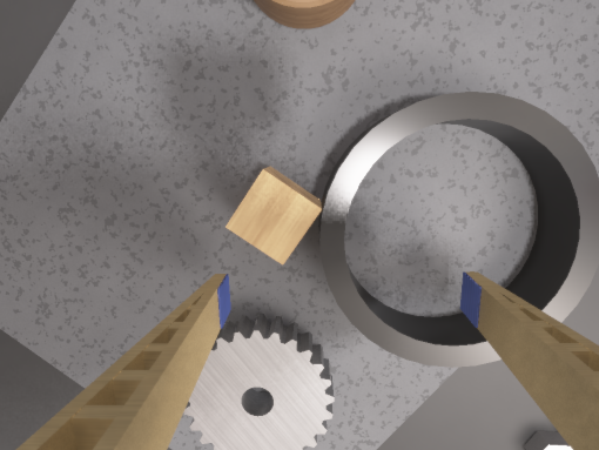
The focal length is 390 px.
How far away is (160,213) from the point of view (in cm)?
15.5

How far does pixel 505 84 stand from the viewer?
0.142 meters

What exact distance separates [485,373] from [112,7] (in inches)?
8.02

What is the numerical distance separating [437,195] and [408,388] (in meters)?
0.082

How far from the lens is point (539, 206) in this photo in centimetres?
14.8

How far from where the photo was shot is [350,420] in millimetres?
169

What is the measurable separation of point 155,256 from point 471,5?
149 millimetres

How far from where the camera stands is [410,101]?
14.4 centimetres

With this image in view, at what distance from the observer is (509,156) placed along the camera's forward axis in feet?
0.481

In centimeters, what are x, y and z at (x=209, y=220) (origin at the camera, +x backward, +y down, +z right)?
(-15.5, -0.2, -3.5)

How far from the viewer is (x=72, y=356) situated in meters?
0.168

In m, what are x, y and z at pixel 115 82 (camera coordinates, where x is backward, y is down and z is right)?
(-0.146, -0.053, -0.068)

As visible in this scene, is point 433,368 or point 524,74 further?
point 433,368

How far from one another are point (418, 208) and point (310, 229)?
4.2cm

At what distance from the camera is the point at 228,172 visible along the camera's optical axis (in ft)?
0.495

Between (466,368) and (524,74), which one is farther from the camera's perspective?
(466,368)
